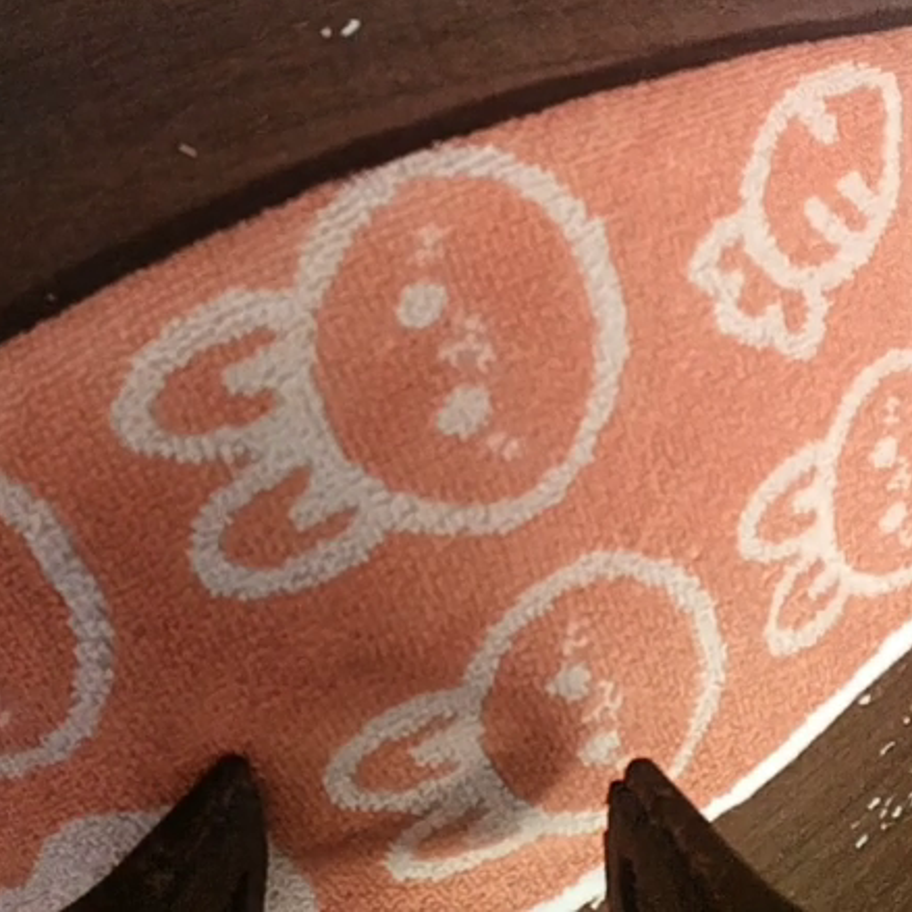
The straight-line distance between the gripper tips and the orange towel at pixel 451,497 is 2 in.
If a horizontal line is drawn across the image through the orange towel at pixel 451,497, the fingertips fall below it.
